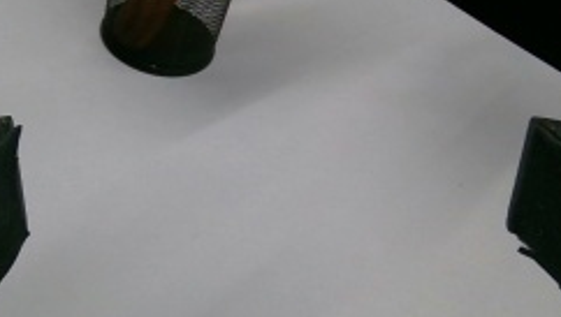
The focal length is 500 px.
Prompt: is the surface at (434, 181) behind the surface at (290, 313) depth-wise
Reply YES or NO.
Response: YES.

Prompt: Seen from the camera, which is farther off, the surface at (33, 121) or the surface at (209, 96)?
Response: surface at (209, 96)

Prompt: For this image, determine the depth of the surface at (40, 190). I need it in millimetres. Digits only.
Response: 242

Prompt: What's the depth of the surface at (513, 255) in this frame? I need it in millimetres. Digits only.
Response: 338

Prompt: Estimate the distance from the camera to the surface at (126, 72). I need it in millimetres. Digits only.
Response: 322

Prompt: Distance between the surface at (40, 190) and the surface at (33, 121) please
I need it in millimetres. Digits only.
Response: 49

